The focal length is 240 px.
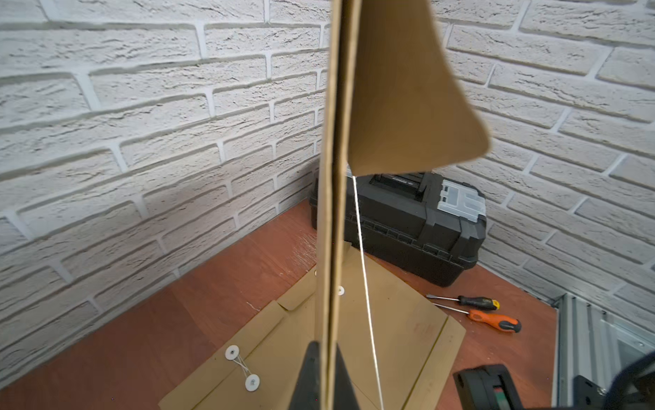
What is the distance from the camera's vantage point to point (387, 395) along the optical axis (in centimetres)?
40.2

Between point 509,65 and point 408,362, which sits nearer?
point 408,362

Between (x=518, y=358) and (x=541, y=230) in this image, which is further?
(x=541, y=230)

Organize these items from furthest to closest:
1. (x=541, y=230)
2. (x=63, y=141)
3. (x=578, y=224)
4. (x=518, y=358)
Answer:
(x=541, y=230)
(x=578, y=224)
(x=518, y=358)
(x=63, y=141)

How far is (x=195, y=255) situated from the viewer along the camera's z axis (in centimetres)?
56.4

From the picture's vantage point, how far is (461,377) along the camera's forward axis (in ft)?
0.55

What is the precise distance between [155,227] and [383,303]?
50.1 centimetres

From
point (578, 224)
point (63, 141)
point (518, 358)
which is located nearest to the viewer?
point (63, 141)

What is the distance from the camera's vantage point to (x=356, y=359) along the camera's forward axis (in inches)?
17.31

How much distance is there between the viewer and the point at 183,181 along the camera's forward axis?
0.47 metres

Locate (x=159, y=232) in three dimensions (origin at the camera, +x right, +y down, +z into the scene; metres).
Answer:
(-0.341, 0.053, 0.476)

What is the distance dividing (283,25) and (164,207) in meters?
0.42

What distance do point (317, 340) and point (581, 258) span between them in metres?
0.77

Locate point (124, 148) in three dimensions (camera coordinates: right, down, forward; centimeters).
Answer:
(-32.3, -8.4, 37.7)

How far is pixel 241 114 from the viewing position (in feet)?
1.69

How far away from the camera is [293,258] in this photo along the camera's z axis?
60.9cm

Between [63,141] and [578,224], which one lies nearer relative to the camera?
[63,141]

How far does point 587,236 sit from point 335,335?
747 millimetres

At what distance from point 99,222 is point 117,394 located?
0.875 ft

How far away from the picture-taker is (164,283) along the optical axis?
0.53m

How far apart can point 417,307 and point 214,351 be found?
0.43 meters

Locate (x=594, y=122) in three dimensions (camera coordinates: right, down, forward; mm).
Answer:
(511, -146, 465)

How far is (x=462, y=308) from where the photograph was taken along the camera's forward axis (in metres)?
0.55
